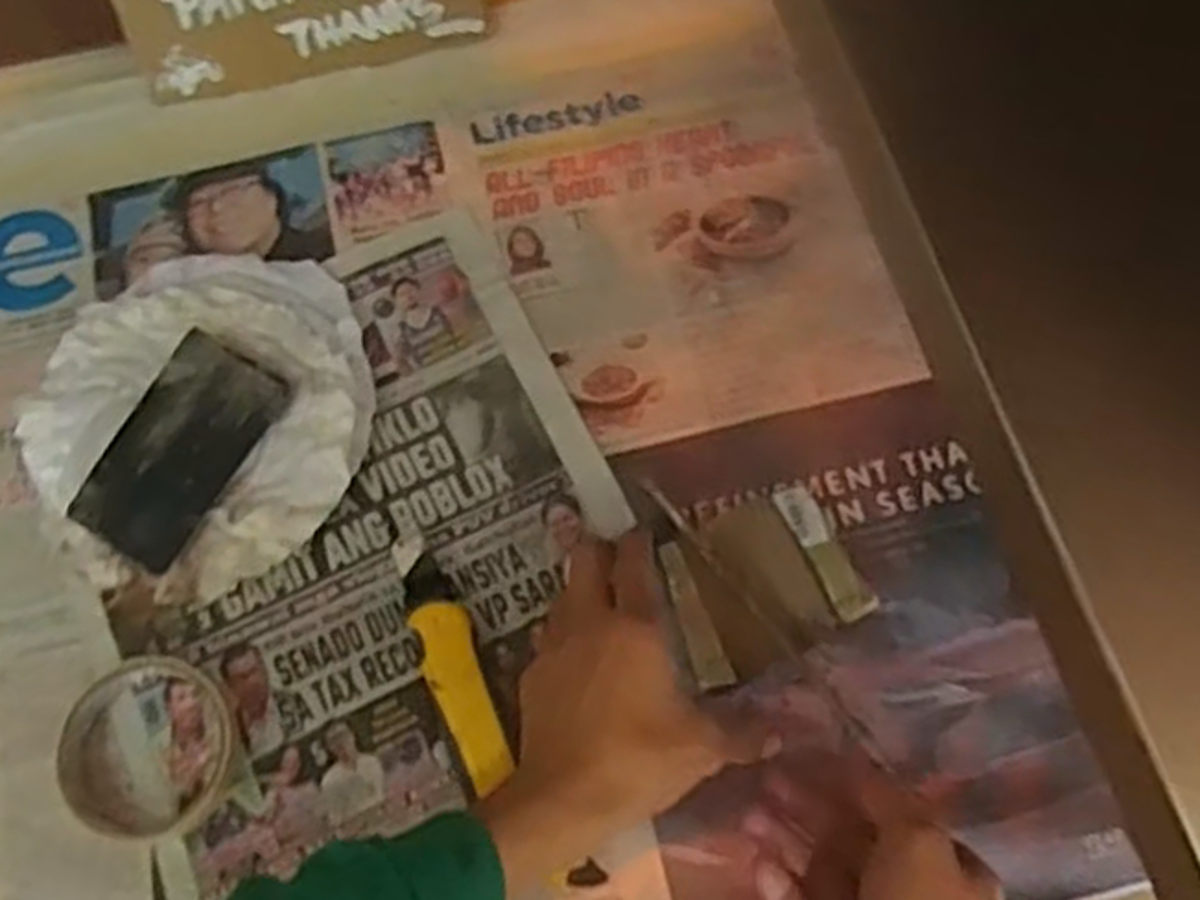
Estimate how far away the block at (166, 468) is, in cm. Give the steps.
Opposite edges: (249, 357), (110, 551)
True size ~ 12.7 cm
Size in pixels = sqrt((249 - 110)**2 + (551 - 357)**2) = 239 px
Focal length ~ 1190 px
Distance from the camera = focal length * true size / size in pixels = 1190 * 12.7 / 239 = 63.2 cm
